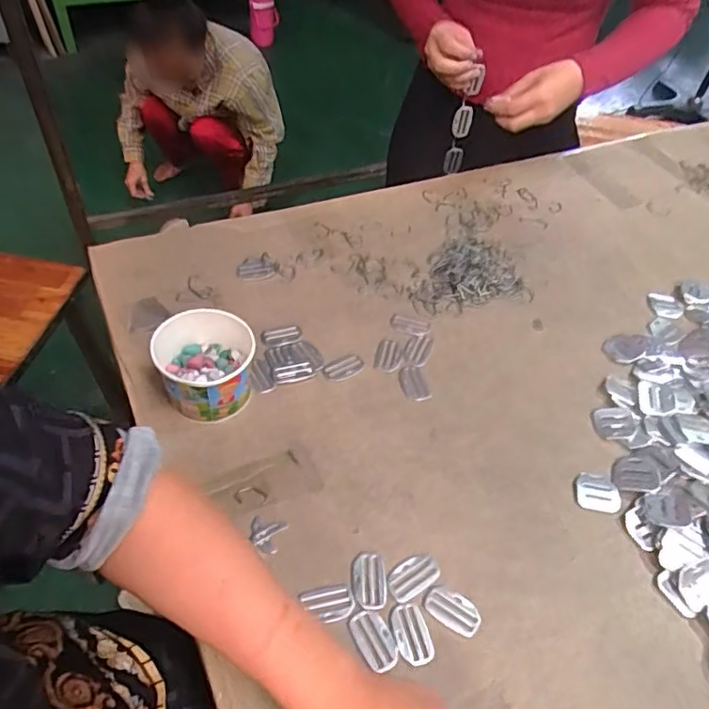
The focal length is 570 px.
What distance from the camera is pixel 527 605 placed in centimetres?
46.7

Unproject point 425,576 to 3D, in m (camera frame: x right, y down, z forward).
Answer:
(0.059, 0.186, 0.477)

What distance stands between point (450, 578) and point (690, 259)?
24.24 inches

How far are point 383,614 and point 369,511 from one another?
0.087 metres

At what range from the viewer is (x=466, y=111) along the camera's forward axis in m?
0.897

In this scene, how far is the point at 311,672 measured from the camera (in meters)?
0.336

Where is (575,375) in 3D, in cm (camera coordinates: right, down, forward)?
(24.6, 2.4, 64.7)

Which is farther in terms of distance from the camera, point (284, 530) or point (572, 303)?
point (572, 303)

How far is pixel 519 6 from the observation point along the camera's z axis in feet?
2.858

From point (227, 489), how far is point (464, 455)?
0.224 m

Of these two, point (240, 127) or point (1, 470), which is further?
point (240, 127)

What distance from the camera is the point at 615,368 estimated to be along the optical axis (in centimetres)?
66.1

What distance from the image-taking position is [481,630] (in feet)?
1.487

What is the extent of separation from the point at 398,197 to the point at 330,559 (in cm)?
55.3

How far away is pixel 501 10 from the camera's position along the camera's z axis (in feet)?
2.881

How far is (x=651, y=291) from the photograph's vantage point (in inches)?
30.10

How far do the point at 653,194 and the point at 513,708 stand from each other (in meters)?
0.799

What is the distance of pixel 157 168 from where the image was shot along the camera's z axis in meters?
2.215

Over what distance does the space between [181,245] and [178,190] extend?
5.373 ft

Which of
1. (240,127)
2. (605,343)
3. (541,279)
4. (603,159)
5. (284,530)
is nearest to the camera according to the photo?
(284,530)

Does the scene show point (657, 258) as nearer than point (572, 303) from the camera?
No

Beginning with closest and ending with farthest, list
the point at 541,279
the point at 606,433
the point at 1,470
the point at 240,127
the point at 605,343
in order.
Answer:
the point at 1,470 → the point at 606,433 → the point at 605,343 → the point at 541,279 → the point at 240,127

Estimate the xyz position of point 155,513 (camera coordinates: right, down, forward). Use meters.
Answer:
(-0.124, 0.100, 0.354)
